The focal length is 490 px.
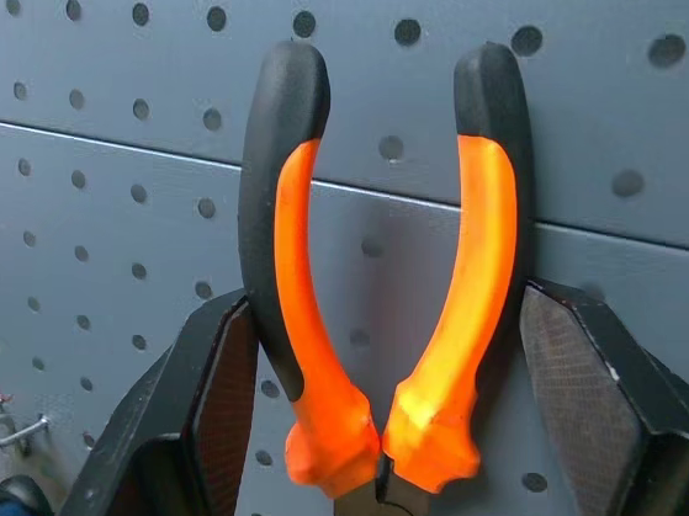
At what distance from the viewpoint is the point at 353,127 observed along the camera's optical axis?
0.370 feet

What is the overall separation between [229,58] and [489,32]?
0.204ft

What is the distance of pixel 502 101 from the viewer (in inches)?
3.37

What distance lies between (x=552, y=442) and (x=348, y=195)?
0.07 metres

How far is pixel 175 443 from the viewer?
61mm

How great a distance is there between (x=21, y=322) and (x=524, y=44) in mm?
182

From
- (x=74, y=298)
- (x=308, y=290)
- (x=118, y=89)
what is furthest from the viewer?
(x=74, y=298)

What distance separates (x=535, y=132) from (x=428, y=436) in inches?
2.56

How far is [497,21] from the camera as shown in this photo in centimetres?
9.7

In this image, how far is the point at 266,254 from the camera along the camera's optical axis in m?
0.09

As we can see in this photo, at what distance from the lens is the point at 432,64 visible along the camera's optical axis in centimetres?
10.3

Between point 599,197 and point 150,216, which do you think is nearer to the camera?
point 599,197

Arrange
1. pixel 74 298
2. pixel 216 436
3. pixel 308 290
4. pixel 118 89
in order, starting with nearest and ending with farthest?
pixel 216 436, pixel 308 290, pixel 118 89, pixel 74 298

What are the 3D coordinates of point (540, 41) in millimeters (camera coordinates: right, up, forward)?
(39, 43, 95)

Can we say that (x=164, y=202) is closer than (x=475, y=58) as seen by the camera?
No

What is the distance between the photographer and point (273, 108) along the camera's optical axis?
0.268ft

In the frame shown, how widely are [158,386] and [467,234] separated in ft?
0.20

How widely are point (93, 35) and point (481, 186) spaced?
11.6cm

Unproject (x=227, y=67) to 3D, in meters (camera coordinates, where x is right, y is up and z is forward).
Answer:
(-0.029, 0.048, 0.121)

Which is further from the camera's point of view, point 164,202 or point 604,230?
point 164,202

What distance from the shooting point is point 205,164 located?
0.422 ft

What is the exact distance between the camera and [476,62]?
8.5 centimetres

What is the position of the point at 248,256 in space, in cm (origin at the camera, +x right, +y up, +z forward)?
(-1.7, 0.0, 8.7)
